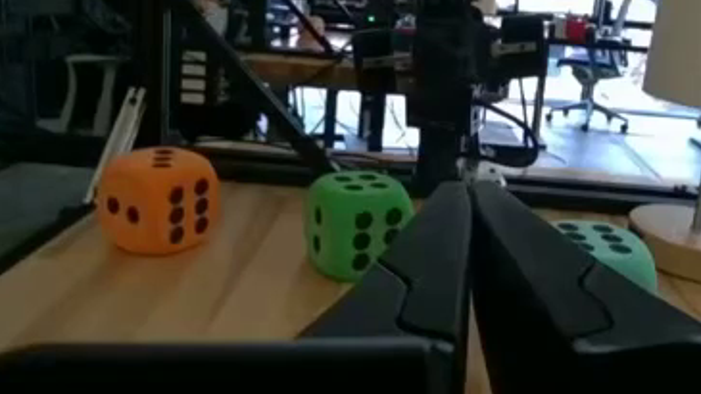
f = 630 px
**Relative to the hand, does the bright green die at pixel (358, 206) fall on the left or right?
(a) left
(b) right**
a

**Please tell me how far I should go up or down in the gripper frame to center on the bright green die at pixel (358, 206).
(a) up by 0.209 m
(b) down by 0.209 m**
b

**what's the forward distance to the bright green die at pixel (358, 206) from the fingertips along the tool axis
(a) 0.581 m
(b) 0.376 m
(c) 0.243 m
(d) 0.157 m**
b

